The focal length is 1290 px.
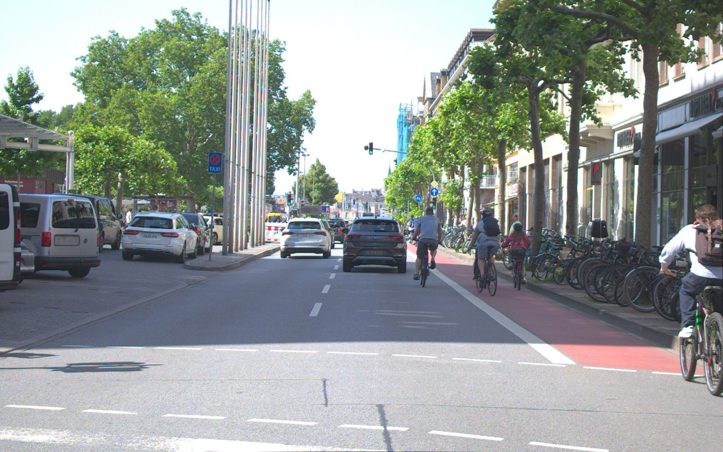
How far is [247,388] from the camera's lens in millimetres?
11490

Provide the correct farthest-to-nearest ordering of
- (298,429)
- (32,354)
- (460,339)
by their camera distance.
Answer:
1. (460,339)
2. (32,354)
3. (298,429)

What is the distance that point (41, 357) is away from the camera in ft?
46.7

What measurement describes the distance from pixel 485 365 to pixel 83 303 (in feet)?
33.6

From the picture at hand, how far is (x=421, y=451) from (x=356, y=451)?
16.2 inches

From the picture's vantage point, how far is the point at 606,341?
1674 centimetres

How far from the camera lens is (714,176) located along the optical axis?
36.4 metres

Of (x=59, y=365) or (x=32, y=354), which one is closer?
(x=59, y=365)

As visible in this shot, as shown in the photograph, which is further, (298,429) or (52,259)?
(52,259)

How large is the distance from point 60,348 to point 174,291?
1046cm

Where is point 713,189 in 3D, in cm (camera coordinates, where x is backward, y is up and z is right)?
(-4134, 102, 1136)

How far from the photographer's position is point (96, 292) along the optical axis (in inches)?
950

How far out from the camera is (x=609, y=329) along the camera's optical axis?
18725mm

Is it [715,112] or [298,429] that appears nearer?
[298,429]

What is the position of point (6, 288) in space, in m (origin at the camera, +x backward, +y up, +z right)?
(-19.52, -1.01, -5.34)

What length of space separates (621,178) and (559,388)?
3976 cm

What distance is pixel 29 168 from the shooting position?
54.5 m

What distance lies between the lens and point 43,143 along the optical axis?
50339 millimetres

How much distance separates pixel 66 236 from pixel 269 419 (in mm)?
18541

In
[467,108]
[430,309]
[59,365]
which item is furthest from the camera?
[467,108]

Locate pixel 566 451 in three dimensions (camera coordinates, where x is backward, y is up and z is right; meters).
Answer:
(-8.56, -1.51, 1.38)

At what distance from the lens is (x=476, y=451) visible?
27.3ft

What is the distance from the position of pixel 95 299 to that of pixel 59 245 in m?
4.68
